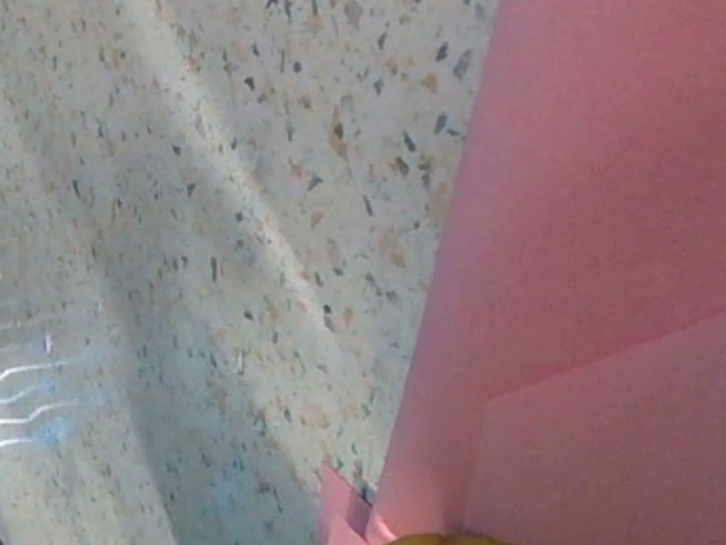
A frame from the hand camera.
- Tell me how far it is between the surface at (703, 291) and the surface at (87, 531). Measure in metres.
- Approximately 0.235 meters
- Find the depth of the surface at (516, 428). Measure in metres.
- Approximately 0.083 meters
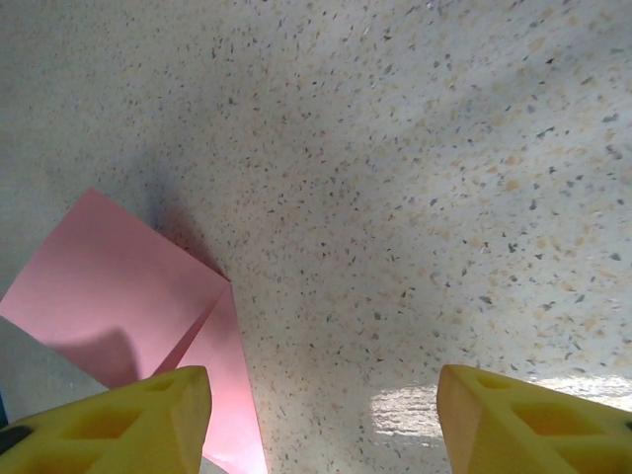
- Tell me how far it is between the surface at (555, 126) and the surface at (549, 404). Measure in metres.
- Approximately 0.098 meters
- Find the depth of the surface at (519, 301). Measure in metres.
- Approximately 0.144 meters
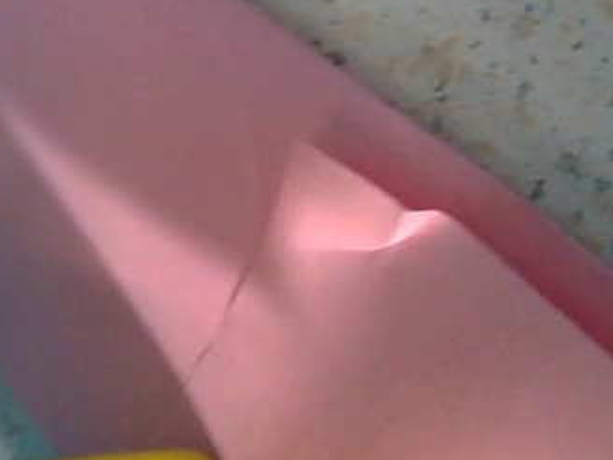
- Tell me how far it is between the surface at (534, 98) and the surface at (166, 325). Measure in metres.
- Approximately 0.072 meters
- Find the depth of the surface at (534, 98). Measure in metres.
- Approximately 0.101 meters
